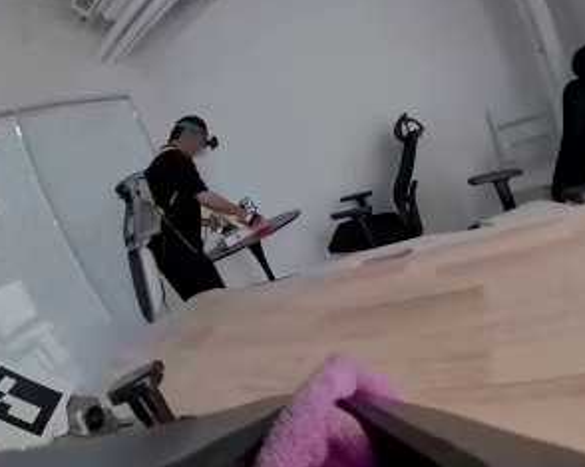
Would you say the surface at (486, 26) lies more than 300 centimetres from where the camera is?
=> No
